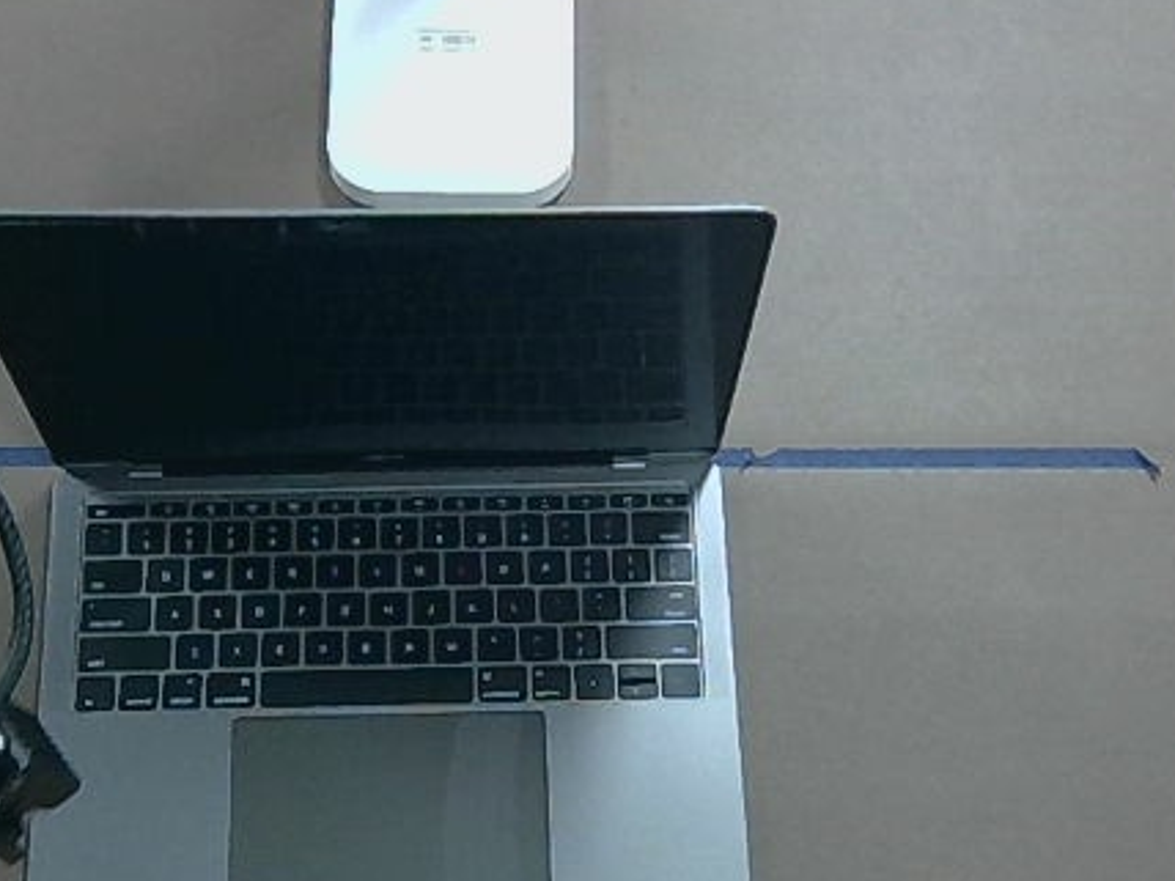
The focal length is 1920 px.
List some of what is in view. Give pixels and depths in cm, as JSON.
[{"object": "white desk lamp", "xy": [451, 20], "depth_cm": 96.0}]
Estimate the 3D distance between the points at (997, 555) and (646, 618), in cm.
16.9
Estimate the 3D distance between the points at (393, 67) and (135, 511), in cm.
26.2
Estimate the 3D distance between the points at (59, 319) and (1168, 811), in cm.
55.7
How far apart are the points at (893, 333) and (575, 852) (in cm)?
30.7
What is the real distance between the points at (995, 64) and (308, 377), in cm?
39.0
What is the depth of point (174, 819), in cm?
82.6
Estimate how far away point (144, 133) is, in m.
0.96
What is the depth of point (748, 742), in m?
0.85
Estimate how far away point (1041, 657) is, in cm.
86.3
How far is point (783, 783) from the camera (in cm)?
84.4
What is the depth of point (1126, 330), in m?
0.93
